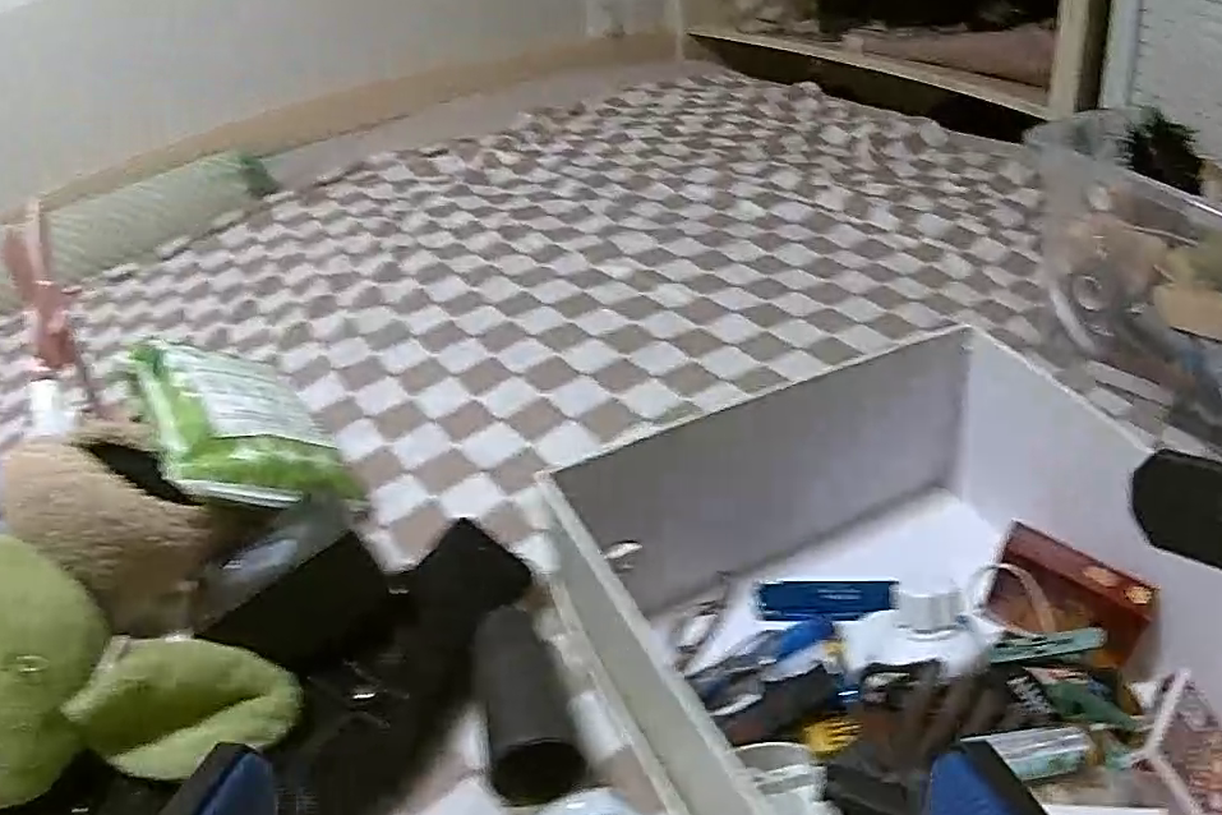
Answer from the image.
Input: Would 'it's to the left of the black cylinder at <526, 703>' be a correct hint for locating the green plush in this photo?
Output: yes
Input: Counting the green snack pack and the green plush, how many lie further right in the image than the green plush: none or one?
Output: one
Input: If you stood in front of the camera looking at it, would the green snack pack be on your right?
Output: yes
